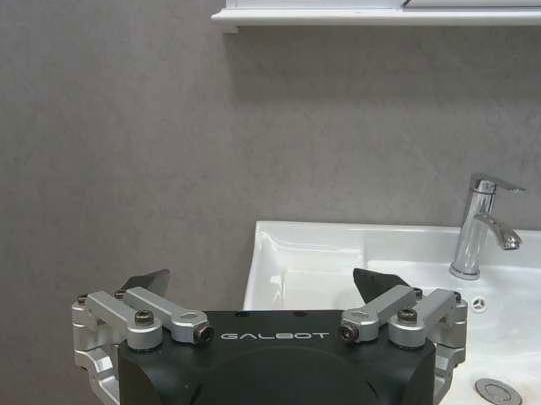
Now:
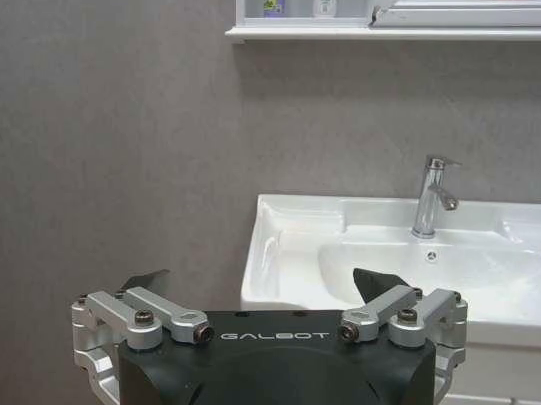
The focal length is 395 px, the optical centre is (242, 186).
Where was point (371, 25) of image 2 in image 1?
[405, 5]
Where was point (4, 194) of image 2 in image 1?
out of view
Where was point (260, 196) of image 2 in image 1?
[259, 223]
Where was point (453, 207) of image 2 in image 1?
[514, 247]
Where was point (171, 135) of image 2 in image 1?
[148, 147]
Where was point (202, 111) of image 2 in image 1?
[186, 118]
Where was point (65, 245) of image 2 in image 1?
[22, 279]
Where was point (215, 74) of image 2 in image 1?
[201, 71]
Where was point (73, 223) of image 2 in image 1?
[31, 253]
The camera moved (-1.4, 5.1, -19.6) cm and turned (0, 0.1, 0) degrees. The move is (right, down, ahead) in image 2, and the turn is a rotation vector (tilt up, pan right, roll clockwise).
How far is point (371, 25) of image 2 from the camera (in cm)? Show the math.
Match in image 1: (405, 5)
Lens distortion: small
With the camera's turn undone = (405, 5) rotated by (0, -0.1, 0) degrees = (404, 5)
Disparity in x = 404 - 371 = 33 px
Pixels from centre = 404 - 242 = 162 px
Depth = (focal length × move right - pixels from centre × move ahead) / disparity = (395 × (-1.4) - 162 × (-19.6)) / 33 = (-553 - (-3175.2)) / 33 = 2622.2 / 33 = 79.5 cm
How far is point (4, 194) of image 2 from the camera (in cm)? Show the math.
Match in image 1: out of view, so can't triangulate
Depth ≈ 108.2 cm
